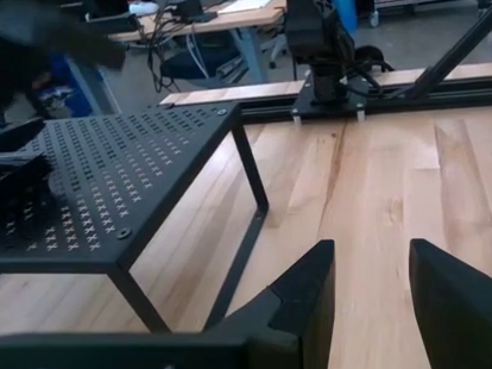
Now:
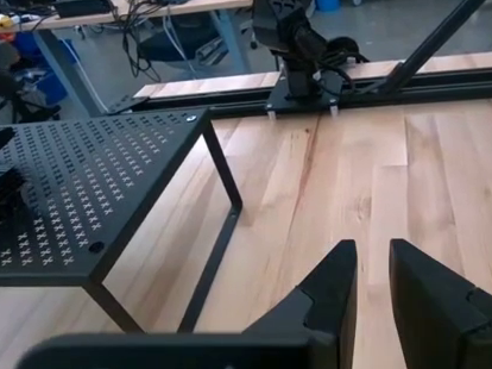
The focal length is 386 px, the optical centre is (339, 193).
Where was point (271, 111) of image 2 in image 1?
[296, 116]
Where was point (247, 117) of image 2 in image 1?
[272, 122]
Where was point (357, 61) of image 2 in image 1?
[382, 69]
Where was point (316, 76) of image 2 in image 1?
[343, 81]
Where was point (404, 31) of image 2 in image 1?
[422, 51]
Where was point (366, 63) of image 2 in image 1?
[391, 72]
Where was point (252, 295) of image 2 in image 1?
hidden
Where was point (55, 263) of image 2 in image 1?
[80, 249]
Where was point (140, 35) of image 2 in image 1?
[165, 53]
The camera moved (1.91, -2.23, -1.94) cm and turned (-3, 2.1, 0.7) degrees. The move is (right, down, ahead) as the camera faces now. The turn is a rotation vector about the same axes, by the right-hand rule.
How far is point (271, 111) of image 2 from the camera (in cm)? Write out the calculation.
Same point in image 1: (296, 116)
Lens distortion: small
Without the rotation = (296, 116) rotated by (3, -2.1, -0.7) degrees = (280, 95)
Shift in y = 95 − 111 = -16 px
Pixels from centre = 95 − 193 = -98 px
Depth = (focal length × move down − pixels from centre × move ahead) ÷ shift = (386 × (-2.23) − (-98) × (-1.94)) ÷ (-16) = (-860.78 − 190.12) ÷ (-16) = -1050.9 ÷ (-16) = 65.7 cm
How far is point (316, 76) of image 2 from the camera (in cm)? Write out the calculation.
Same point in image 1: (343, 81)
Lens distortion: small
Without the rotation = (343, 81) rotated by (3, -2.1, -0.7) degrees = (327, 59)
Shift in y = 59 − 76 = -17 px
Pixels from centre = 59 − 193 = -134 px
Depth = (focal length × move down − pixels from centre × move ahead) ÷ shift = (386 × (-2.23) − (-134) × (-1.94)) ÷ (-17) = (-860.78 − 259.96) ÷ (-17) = -1120.74 ÷ (-17) = 65.9 cm
